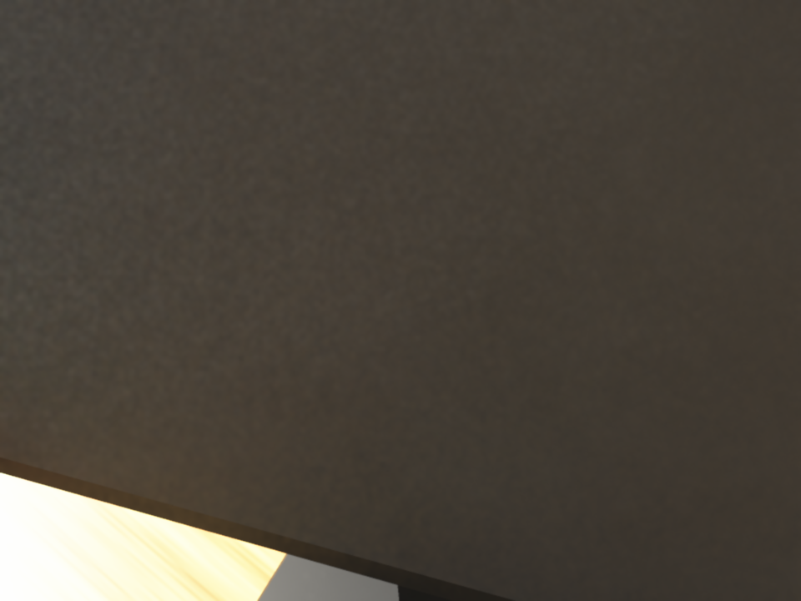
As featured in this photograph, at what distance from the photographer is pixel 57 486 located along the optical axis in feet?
2.541

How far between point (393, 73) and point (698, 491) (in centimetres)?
18.0

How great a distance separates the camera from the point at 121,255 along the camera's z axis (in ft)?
2.183

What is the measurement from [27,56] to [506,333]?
188 millimetres

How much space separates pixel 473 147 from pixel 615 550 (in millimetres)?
173

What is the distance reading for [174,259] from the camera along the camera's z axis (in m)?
0.655

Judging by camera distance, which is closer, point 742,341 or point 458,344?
point 742,341

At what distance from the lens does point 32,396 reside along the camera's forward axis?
2.431 feet

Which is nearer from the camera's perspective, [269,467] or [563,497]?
[563,497]

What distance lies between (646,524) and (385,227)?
0.143 meters

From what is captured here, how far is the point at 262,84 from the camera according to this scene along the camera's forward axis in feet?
1.925

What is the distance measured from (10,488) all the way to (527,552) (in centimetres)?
32.6

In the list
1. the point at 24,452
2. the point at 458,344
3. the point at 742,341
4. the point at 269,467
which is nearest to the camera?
the point at 742,341

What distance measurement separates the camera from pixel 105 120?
0.626 m

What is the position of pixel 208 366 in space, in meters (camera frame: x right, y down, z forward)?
(-0.072, 0.025, 0.685)

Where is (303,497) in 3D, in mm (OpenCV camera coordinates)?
(-38, 77, 711)

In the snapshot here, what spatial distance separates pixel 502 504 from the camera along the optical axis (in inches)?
26.22

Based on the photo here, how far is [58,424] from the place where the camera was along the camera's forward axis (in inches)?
29.36

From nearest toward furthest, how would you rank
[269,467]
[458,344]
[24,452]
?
1. [458,344]
2. [269,467]
3. [24,452]

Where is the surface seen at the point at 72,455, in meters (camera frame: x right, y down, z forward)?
(-0.136, 0.064, 0.755)

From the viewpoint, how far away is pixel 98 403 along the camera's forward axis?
2.383ft

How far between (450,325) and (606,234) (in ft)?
0.249
